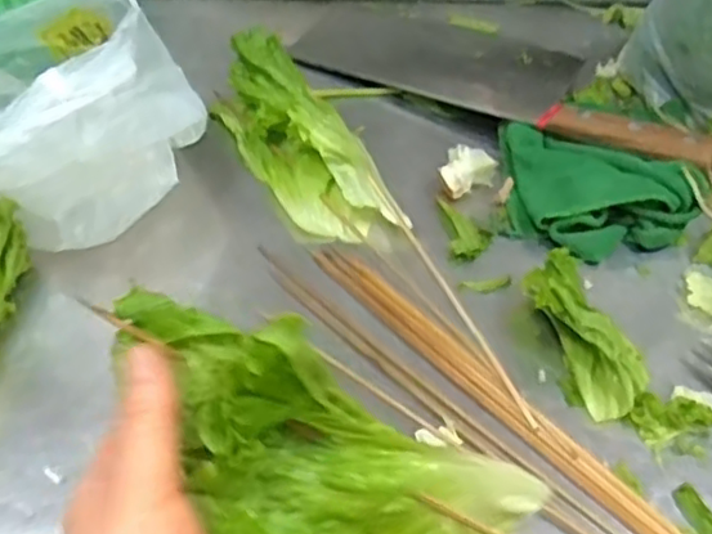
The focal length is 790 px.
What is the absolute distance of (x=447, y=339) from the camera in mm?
490

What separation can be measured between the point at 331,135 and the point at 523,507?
1.072ft

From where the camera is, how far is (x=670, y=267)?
54.0 cm

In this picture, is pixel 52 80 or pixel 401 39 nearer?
pixel 52 80

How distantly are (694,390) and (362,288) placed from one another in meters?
0.213

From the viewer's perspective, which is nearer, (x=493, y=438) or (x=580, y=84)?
(x=493, y=438)

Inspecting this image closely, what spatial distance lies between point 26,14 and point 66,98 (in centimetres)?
16.6

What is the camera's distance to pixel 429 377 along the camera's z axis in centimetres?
48.3

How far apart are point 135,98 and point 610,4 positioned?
1.518ft

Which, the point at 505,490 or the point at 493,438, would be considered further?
the point at 493,438

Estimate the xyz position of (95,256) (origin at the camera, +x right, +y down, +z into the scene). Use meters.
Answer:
(-0.181, -0.007, 0.549)

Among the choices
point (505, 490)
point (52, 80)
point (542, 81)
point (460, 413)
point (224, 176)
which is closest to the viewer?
point (505, 490)

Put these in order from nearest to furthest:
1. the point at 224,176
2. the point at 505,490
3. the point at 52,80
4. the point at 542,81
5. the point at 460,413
the point at 505,490, the point at 52,80, the point at 460,413, the point at 224,176, the point at 542,81

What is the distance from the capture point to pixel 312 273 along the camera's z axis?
1.750ft

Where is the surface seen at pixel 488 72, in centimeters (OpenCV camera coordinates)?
(11.1, -16.2, 66.2)

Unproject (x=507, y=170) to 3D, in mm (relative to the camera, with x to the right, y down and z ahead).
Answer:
(113, -72, 592)

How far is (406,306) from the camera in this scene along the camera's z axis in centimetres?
51.0

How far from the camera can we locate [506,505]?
12.04 inches

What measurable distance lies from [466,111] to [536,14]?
0.189m

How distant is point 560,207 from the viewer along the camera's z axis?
21.31 inches

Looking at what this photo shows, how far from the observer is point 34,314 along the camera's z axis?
0.507 meters

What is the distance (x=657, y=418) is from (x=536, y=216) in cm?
16.0

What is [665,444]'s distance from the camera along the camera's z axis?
0.448 m
